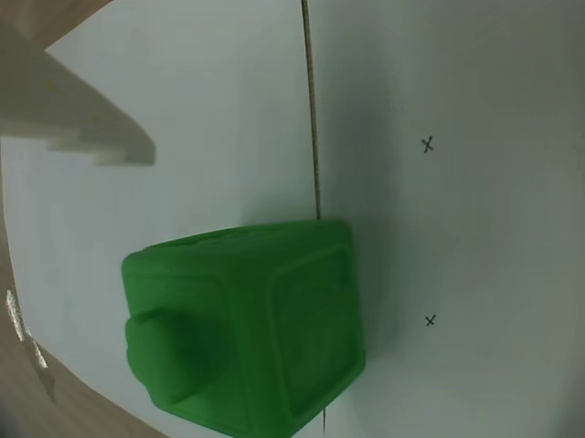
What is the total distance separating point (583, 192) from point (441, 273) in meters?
0.05

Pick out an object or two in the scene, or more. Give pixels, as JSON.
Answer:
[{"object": "green square", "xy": [243, 329]}, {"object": "raised stud", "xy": [164, 350]}]

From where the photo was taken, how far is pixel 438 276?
11.9 centimetres

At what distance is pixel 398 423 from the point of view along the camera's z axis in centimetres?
13.2

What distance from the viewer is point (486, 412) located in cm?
11.5

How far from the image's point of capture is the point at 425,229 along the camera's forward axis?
0.393 ft

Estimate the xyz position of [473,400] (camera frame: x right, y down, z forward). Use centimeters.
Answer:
(6.4, 6.6, 11.7)

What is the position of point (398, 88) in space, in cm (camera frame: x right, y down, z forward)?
(3.4, -3.5, 11.8)

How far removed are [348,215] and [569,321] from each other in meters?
0.08

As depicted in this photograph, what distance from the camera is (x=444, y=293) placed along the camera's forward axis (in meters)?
0.12

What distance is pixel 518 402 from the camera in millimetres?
108

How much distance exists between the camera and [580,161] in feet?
0.30

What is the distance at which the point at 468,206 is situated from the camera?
112mm
